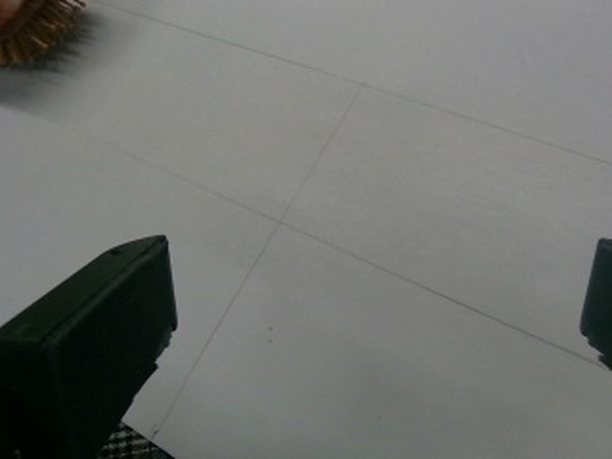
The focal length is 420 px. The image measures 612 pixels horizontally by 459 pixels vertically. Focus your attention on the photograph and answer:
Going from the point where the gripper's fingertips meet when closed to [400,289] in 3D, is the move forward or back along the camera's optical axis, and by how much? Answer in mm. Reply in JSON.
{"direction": "forward", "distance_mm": 72}

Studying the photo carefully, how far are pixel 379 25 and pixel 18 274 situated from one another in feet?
0.791

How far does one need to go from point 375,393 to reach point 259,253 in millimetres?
83

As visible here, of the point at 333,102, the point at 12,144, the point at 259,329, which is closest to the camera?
the point at 259,329

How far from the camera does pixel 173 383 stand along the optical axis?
186 mm

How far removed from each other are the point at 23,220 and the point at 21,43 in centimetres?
10.8

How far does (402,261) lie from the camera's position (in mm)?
188

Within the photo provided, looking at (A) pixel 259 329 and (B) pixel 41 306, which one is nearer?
(B) pixel 41 306

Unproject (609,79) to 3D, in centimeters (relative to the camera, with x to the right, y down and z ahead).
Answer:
(15.9, -7.9, 20.5)

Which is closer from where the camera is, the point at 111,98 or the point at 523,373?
the point at 523,373

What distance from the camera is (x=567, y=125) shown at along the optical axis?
20.0 cm

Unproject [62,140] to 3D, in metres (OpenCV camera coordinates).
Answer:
(-0.142, -0.052, 0.254)

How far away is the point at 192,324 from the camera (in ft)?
0.641

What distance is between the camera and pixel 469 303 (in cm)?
17.6

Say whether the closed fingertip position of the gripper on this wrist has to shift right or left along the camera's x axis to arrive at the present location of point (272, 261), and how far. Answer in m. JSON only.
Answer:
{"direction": "left", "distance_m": 0.033}

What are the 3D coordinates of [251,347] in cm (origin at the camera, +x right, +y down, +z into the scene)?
(-2.4, 5.2, 18.6)

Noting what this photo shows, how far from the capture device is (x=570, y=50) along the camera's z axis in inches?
8.50

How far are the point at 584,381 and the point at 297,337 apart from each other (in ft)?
0.388

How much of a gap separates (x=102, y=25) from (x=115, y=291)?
0.282 meters

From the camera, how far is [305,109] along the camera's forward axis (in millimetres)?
231

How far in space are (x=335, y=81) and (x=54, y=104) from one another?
0.573 feet

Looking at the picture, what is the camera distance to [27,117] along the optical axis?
267mm

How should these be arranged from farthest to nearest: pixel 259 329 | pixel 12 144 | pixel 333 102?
1. pixel 12 144
2. pixel 333 102
3. pixel 259 329

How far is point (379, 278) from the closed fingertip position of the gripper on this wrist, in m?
0.080

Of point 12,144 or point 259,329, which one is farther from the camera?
point 12,144

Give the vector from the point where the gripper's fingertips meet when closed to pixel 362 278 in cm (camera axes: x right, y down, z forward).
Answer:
(0.9, 1.6, 7.8)

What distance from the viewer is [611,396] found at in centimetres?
15.3
